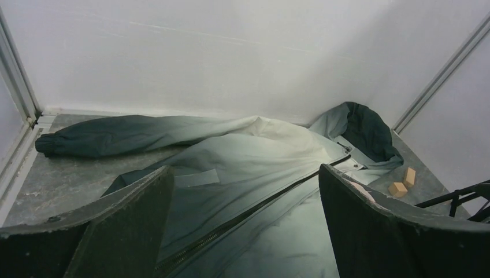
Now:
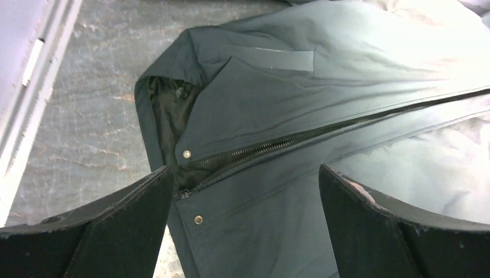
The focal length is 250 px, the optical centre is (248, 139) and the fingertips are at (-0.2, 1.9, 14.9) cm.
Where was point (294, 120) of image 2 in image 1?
[215, 216]
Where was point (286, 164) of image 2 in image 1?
[218, 253]
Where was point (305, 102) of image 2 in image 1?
[218, 200]
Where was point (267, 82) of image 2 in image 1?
[187, 194]
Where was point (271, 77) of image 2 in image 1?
[189, 190]
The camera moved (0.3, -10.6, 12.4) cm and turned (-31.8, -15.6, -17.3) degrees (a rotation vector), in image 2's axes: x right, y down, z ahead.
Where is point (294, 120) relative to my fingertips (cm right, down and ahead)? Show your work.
In image 1: (215, 216)
Lens distortion: small
Without the rotation = (215, 216) rotated by (31.8, 15.6, 17.3) degrees = (284, 72)
Disparity in y = 72 - 120 = -48 px
Pixels from centre = 72 - 139 = -67 px
Depth = (focal length × move down - pixels from centre × move ahead) / disparity = (250 × (-10.6) - (-67) × 12.4) / (-48) = (-2650 - (-830.8)) / (-48) = -1819.2 / (-48) = 37.9 cm
Right of the camera = (x - centre x) × depth / focal length = (294 - 248) × 37.9 / 250 = 7.0 cm
Down from the camera = (y - centre y) × depth / focal length = (120 - 139) × 37.9 / 250 = -2.9 cm
Offset = (right, down, depth) - fingertips = (7.0, -2.9, 37.9) - (-0.2, 1.9, 14.9) = (7.2, -4.8, 23.0) cm
Would the fingertips close on that exact spot? no
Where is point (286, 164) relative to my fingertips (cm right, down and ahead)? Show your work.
In image 1: (218, 253)
Lens distortion: small
Without the rotation = (218, 253) rotated by (31.8, 15.6, 17.3) degrees = (277, 105)
Disparity in y = 105 - 164 = -59 px
Pixels from centre = 105 - 139 = -34 px
Depth = (focal length × move down - pixels from centre × move ahead) / disparity = (250 × (-10.6) - (-34) × 12.4) / (-59) = (-2650 - (-421.6)) / (-59) = -2228.4 / (-59) = 37.8 cm
Right of the camera = (x - centre x) × depth / focal length = (286 - 248) × 37.8 / 250 = 5.7 cm
Down from the camera = (y - centre y) × depth / focal length = (164 - 139) × 37.8 / 250 = 3.8 cm
Offset = (right, down, depth) - fingertips = (5.7, 3.8, 37.8) - (-0.2, 1.9, 14.9) = (5.9, 1.9, 22.9) cm
Would the fingertips close on that exact spot? no
